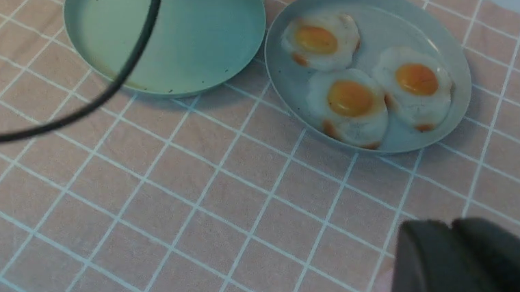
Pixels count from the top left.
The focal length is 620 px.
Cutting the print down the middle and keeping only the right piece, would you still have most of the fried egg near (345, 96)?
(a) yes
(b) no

a

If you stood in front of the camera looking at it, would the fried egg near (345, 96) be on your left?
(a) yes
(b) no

a

